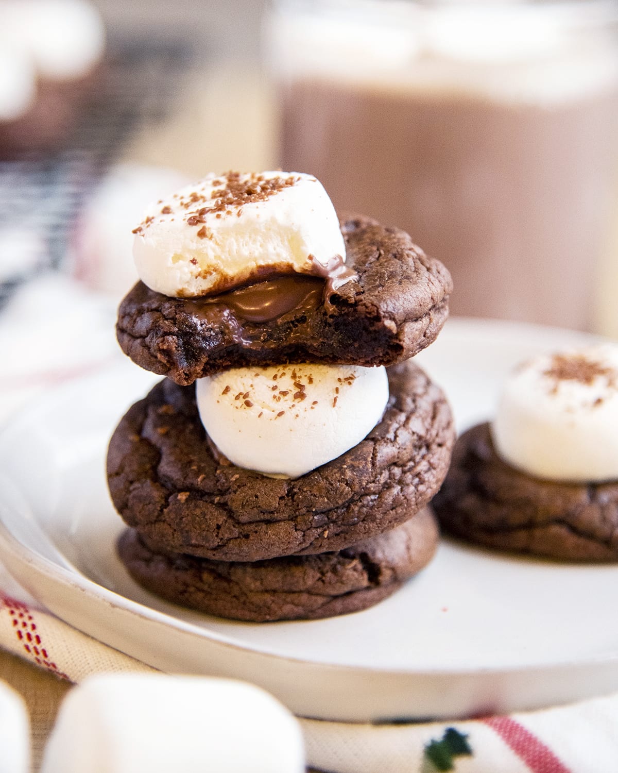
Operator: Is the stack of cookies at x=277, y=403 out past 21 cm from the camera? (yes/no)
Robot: Yes.
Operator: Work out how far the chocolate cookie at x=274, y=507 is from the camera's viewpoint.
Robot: 27.4 cm.
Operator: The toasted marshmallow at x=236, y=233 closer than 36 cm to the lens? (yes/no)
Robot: Yes.
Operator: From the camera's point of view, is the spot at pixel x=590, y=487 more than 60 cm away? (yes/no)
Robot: No.
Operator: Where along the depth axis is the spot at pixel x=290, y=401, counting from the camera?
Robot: 27.4 cm.
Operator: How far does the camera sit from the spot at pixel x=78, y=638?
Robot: 26.9 cm.
